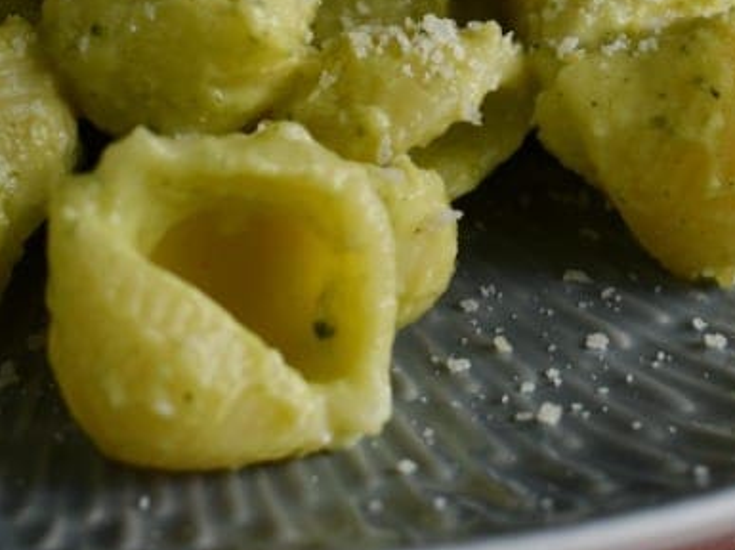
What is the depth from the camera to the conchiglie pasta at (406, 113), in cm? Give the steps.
Opposite edges: (283, 108), (530, 108)
Physical size across the line of sight ≈ 2.1 cm
Size in the image = 530 - 283 = 247 px
Focal length ≈ 5030 px
Depth = focal length × physical size / size in the image = 5030 × 2.1 / 247 = 42.8 cm
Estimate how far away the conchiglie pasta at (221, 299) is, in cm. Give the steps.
Opposite edges: (45, 297), (396, 297)
Physical size across the line of sight ≈ 2.9 cm
Size in the image = 396 - 45 = 351 px
Depth = focal length × physical size / size in the image = 5030 × 2.9 / 351 = 41.6 cm
